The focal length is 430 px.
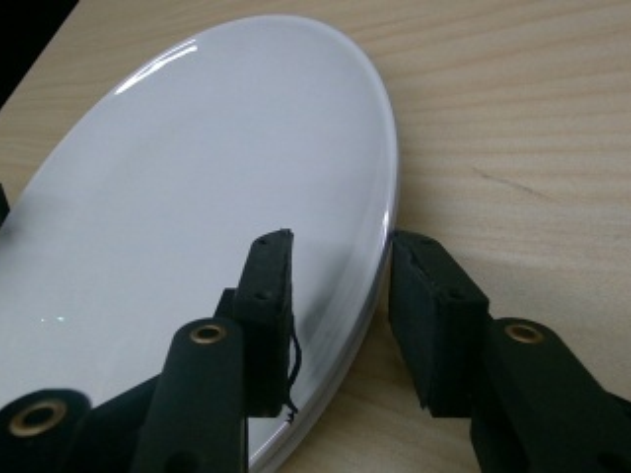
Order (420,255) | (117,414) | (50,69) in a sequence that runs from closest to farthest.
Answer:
(117,414) → (420,255) → (50,69)

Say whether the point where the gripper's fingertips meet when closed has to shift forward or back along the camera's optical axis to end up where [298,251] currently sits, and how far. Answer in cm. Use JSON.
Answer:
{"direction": "forward", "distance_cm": 2.5}

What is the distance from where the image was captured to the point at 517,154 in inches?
5.22

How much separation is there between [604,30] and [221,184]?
0.488ft

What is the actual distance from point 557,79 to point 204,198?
141 millimetres

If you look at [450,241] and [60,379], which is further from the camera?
[60,379]

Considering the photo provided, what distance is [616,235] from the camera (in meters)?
0.110

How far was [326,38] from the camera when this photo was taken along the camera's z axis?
0.550 ft

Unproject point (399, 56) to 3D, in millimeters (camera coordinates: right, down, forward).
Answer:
(35, -75, 178)

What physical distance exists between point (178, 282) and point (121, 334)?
0.033 meters

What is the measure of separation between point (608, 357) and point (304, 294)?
0.243ft

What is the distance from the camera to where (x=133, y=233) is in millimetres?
202

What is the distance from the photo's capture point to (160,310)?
0.568 feet

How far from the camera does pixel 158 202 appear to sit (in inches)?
8.03

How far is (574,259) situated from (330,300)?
0.210 feet

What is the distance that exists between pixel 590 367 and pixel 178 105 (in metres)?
0.202

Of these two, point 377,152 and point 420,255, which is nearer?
point 420,255

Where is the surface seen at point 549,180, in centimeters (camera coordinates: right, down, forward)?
(6.7, -1.6, 12.4)

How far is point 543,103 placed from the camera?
137mm

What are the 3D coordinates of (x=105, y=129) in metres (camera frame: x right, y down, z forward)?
(-0.111, -0.057, 0.222)

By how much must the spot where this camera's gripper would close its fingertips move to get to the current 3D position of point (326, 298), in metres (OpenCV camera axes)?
(-0.003, 0.010, 0.001)

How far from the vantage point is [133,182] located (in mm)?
218

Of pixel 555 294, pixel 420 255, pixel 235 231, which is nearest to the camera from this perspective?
pixel 420 255

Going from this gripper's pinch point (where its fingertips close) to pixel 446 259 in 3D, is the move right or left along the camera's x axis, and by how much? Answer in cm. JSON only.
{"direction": "right", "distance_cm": 1.9}

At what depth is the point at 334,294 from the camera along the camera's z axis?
4.35 inches

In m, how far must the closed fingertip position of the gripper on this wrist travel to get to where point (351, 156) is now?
0.045
